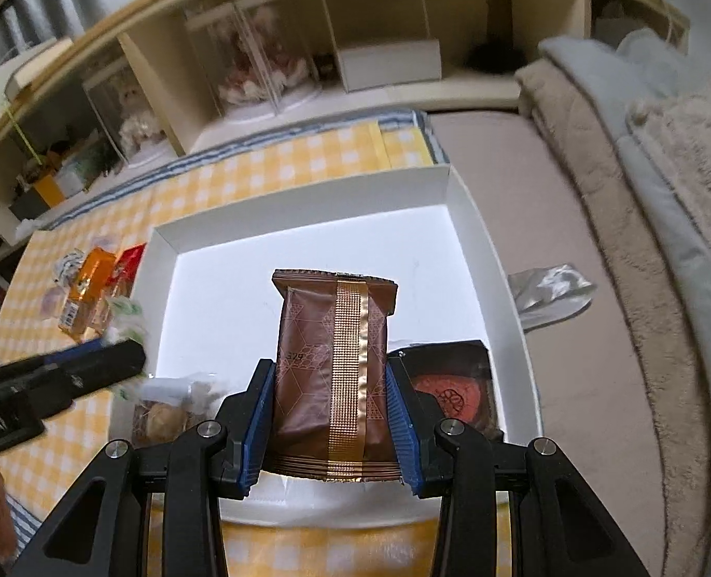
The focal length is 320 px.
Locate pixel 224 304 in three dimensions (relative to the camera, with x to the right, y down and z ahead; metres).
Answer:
(-0.116, 0.014, 0.266)

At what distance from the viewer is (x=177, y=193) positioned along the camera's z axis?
1.150 ft

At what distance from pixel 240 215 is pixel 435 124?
11.09 inches

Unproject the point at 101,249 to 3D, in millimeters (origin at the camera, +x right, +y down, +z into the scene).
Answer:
(-318, -49, 307)

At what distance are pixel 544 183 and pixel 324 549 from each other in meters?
0.405

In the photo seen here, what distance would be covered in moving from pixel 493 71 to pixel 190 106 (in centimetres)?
52.4

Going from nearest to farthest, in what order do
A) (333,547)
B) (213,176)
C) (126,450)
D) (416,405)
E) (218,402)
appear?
(126,450)
(416,405)
(333,547)
(218,402)
(213,176)

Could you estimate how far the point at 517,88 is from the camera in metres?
0.389

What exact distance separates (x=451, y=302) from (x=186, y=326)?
23.0 centimetres

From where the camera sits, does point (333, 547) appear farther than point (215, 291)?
No

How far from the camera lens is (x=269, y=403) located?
0.093 meters

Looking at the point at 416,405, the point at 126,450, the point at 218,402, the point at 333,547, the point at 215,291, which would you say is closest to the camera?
the point at 126,450

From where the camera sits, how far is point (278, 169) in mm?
337

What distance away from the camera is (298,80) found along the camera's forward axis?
415 millimetres

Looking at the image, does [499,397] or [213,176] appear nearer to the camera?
[499,397]

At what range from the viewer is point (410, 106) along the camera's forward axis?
0.385m

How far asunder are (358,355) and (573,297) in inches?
9.02

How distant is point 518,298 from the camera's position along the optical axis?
0.239 metres

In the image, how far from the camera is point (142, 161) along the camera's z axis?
1.436 ft

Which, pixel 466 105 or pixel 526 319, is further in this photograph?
pixel 466 105

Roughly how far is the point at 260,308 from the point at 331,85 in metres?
0.413

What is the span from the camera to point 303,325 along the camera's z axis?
107mm

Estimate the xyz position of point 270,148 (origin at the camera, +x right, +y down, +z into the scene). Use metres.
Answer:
(-0.100, -0.171, 0.351)
